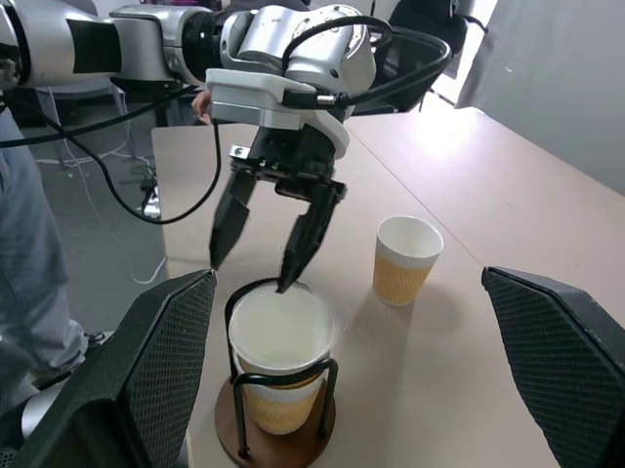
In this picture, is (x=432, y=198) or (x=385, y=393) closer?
(x=385, y=393)

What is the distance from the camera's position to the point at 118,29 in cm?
31.3

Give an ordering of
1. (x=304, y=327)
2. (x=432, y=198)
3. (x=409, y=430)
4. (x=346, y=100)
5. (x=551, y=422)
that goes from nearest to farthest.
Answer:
(x=551, y=422)
(x=346, y=100)
(x=304, y=327)
(x=409, y=430)
(x=432, y=198)

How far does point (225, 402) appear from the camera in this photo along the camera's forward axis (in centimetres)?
33.0

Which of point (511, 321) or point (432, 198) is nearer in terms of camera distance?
point (511, 321)

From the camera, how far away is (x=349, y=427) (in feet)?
1.08

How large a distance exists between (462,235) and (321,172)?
36.9 cm

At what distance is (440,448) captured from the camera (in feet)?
1.05

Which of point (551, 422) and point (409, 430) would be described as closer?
point (551, 422)

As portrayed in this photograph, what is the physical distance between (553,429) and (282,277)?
21.2 centimetres

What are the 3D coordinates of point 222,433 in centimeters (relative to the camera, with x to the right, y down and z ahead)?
(-6.9, 16.1, 31.0)

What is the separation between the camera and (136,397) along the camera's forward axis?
0.06 m

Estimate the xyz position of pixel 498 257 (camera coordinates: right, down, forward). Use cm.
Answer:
(26.2, 3.3, 52.6)

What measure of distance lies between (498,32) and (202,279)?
3.976 feet

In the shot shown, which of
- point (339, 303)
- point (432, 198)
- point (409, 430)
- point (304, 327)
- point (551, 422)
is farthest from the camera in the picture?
point (432, 198)

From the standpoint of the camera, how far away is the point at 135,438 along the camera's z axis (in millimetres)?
60

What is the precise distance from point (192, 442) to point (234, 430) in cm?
3.4

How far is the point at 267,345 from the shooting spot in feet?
0.84

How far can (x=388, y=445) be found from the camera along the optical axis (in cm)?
32.0

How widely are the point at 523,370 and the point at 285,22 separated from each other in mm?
270

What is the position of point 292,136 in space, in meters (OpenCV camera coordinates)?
(-0.010, -0.066, 0.259)

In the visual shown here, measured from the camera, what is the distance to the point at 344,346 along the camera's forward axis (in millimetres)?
392

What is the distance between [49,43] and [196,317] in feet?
0.98
